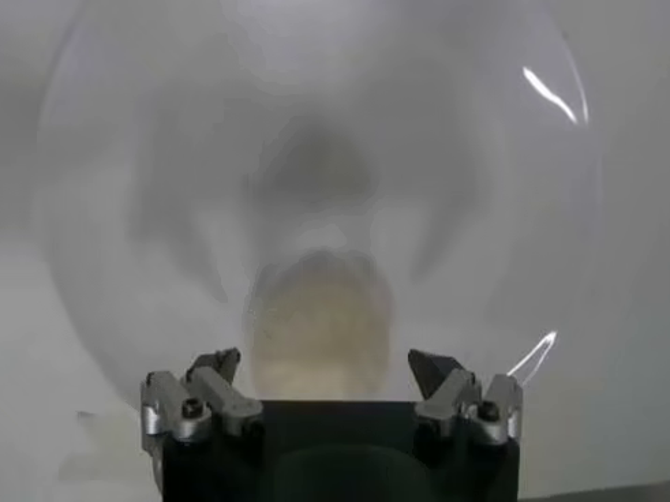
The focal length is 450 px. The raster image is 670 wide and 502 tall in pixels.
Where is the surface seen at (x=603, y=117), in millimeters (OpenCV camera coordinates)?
(175, -87, 307)

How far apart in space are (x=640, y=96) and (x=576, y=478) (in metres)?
0.262

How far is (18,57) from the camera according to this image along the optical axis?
0.231 meters

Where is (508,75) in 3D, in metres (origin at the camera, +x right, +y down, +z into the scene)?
(0.103, -0.105, 0.279)

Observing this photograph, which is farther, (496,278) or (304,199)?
(496,278)

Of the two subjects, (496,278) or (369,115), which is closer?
(369,115)

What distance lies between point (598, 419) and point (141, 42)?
37.2cm

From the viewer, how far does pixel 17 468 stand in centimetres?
24.5

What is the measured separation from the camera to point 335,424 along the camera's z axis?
0.503ft

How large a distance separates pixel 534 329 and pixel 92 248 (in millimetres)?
275

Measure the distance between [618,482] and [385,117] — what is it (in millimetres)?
301

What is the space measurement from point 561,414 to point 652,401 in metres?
0.071

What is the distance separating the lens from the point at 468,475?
13.6cm

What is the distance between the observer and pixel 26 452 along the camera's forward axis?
0.245 metres

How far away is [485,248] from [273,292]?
136 mm

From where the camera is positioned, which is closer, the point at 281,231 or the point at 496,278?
the point at 281,231

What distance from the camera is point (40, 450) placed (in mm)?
247

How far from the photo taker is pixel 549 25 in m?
0.271

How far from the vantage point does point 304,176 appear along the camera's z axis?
0.266 meters

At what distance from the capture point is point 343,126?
267 millimetres

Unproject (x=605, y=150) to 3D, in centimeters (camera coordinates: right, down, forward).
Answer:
(17.7, -6.6, 30.9)
